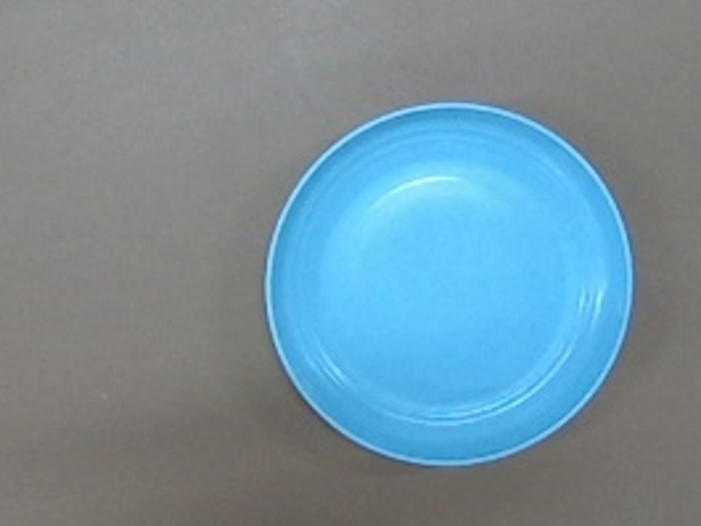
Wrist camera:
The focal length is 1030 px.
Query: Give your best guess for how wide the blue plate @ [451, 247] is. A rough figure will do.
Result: 20 cm.
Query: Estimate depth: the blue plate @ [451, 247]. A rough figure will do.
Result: 57 cm.
